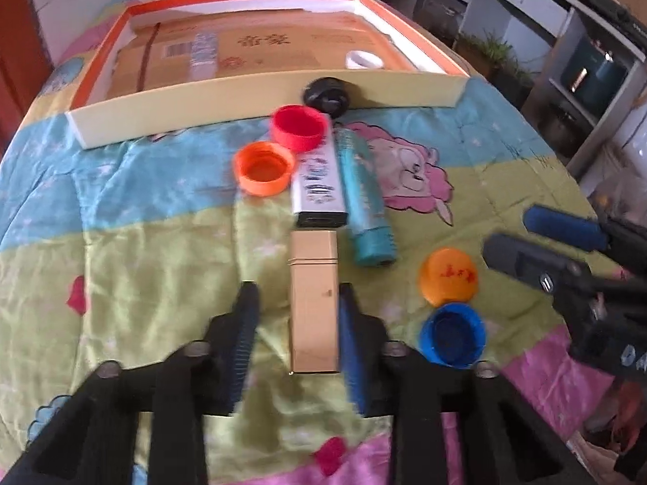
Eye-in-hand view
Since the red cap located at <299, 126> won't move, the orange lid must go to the left in the image to meet it.
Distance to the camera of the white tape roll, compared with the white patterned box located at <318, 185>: farther.
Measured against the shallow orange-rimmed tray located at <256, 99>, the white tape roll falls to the right in the image.
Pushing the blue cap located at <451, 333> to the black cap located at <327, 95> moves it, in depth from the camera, farther
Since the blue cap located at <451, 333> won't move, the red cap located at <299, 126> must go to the right in the image to meet it.
